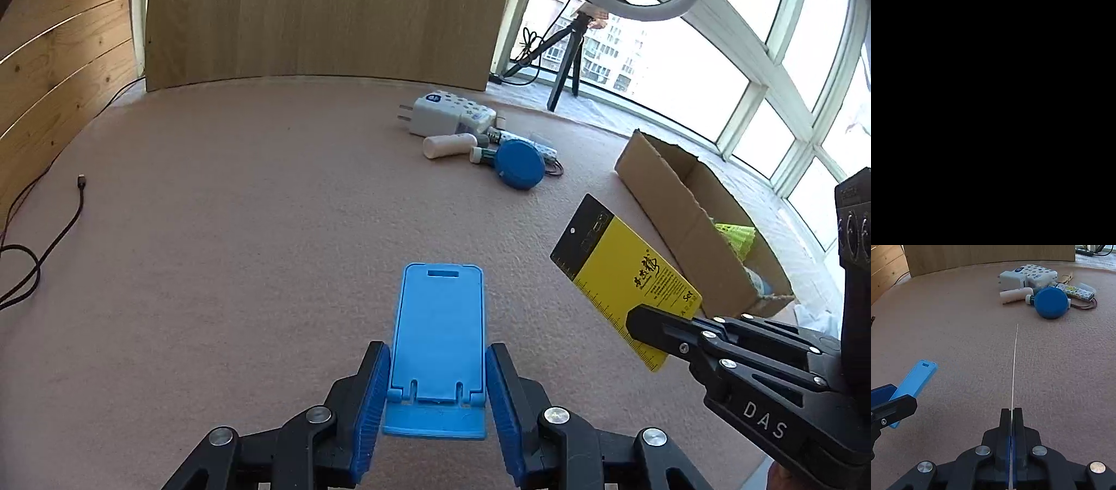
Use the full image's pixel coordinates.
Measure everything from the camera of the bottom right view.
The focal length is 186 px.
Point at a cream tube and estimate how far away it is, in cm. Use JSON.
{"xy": [1014, 296], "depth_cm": 28.8}
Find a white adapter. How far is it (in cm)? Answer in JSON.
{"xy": [1022, 278], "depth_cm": 29.0}
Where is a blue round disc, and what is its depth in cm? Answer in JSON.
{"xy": [1051, 304], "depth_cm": 24.6}
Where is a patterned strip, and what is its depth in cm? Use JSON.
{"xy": [1076, 291], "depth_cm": 27.3}
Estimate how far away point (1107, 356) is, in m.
0.20
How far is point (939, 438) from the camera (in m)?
0.17
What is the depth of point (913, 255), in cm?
48.8
